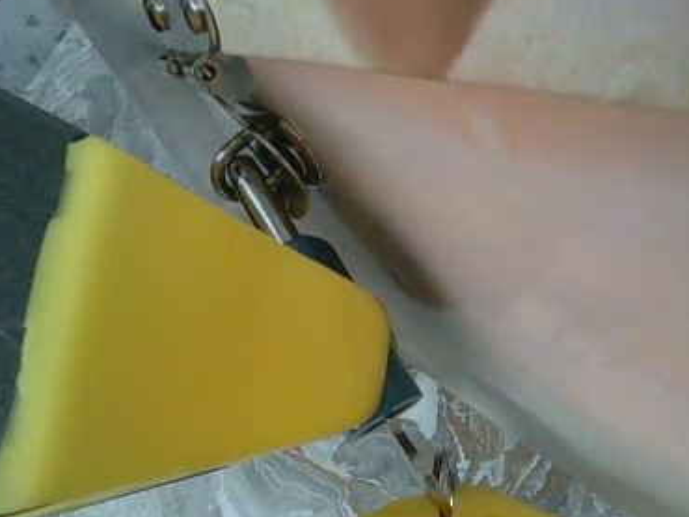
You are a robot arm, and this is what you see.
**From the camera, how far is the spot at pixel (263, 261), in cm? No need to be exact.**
8 cm

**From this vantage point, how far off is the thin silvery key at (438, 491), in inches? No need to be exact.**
4 in

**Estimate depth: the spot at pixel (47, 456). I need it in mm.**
67 mm

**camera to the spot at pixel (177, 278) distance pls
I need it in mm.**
74 mm

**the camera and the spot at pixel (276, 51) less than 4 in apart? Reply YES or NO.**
YES

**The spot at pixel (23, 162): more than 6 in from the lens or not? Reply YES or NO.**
NO

